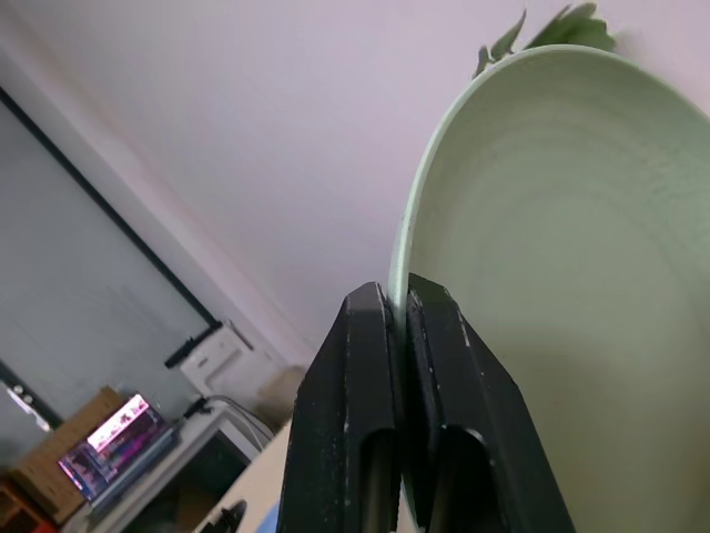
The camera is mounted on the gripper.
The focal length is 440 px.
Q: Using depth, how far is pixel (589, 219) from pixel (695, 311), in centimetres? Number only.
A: 5
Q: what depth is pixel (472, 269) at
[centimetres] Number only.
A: 12
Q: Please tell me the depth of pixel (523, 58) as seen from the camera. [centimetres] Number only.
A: 12
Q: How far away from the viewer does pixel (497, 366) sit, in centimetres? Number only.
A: 7
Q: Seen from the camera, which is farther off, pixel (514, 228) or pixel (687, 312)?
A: pixel (687, 312)
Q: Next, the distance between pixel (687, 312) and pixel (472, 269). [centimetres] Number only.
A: 10
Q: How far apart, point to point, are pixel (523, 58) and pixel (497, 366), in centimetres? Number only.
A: 9
